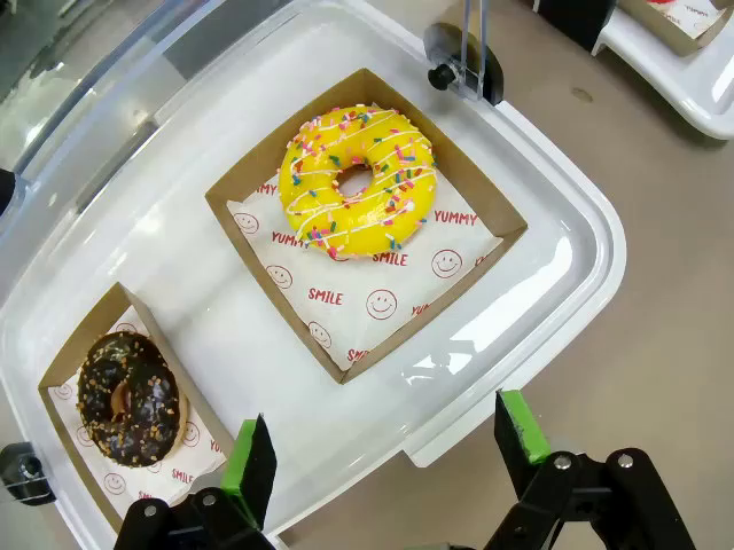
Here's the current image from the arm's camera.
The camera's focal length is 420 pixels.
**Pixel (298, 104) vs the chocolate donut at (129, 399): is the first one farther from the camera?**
Yep

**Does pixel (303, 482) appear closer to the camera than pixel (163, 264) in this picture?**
Yep

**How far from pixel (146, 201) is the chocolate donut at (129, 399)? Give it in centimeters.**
14.6 cm

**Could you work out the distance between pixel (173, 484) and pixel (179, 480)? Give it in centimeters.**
0.6 cm

